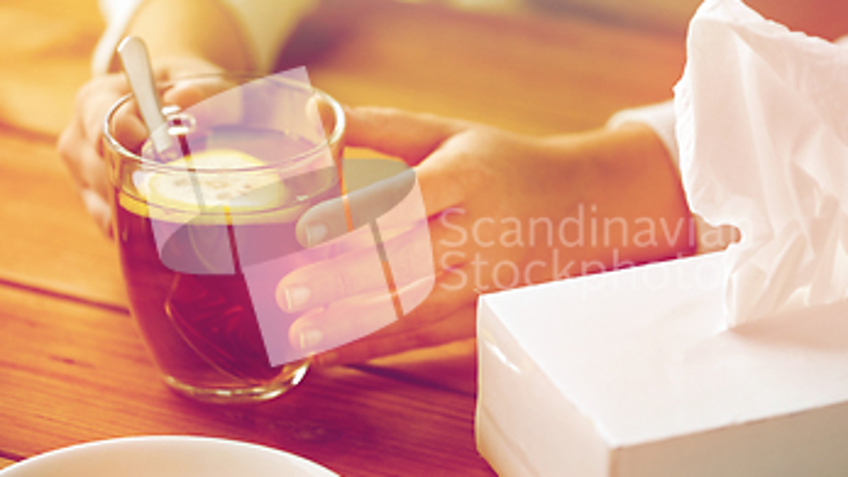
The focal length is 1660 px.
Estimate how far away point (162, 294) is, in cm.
58.9
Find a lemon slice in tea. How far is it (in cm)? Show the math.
Pixel: (216, 184)
Edges: (140, 184), (282, 184)
Apparent size = 282 - 140 = 142 px
Real size ≈ 4.9 cm
Depth = focal length × real size / apparent size = 1660 × 4.9 / 142 = 57.3 cm
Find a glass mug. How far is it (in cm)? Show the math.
Pixel: (221, 223)
Edges: (191, 397), (243, 77)
Apparent size = √((243 - 191)² + (397 - 77)²) = 324 px
Real size ≈ 11.5 cm
Depth = focal length × real size / apparent size = 1660 × 11.5 / 324 = 58.9 cm
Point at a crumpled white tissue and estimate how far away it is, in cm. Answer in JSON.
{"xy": [829, 167], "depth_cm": 56.8}
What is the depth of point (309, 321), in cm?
60.2
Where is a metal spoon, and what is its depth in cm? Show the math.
Pixel: (145, 91)
Edges: (128, 37), (167, 152)
Apparent size = √((167 - 128)² + (152 - 37)²) = 121 px
Real size ≈ 4.5 cm
Depth = focal length × real size / apparent size = 1660 × 4.5 / 121 = 61.7 cm
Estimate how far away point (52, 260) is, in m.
0.691
